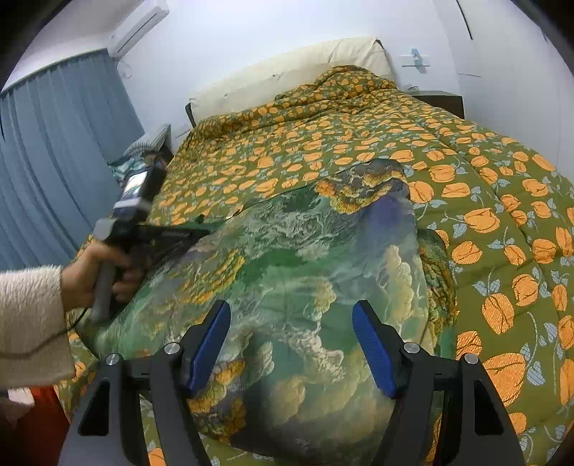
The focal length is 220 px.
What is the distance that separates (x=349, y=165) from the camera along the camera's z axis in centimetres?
39.2

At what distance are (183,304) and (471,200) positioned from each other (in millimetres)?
349

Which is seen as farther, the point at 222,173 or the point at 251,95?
the point at 251,95

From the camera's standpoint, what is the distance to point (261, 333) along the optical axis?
0.13m

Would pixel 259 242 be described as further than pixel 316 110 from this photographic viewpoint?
No

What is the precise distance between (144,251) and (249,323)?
0.670 feet

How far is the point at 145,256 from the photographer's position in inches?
9.84

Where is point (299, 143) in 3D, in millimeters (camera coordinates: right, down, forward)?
(33, -325, 623)

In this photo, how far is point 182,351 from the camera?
71mm

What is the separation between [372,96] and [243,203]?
40.89 inches

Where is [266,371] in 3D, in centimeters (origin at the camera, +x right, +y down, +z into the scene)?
(-1.2, 6.7, 11.3)

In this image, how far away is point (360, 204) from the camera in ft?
0.57

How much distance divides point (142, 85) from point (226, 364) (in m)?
2.70

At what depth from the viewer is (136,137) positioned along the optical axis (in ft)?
5.86

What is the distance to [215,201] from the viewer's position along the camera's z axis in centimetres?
49.3

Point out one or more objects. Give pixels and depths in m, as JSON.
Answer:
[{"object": "dark nightstand", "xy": [437, 100], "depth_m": 0.920}, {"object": "cream headboard", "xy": [287, 71], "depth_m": 1.155}]

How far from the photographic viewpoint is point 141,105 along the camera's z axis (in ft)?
5.39

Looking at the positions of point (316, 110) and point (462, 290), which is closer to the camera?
point (462, 290)
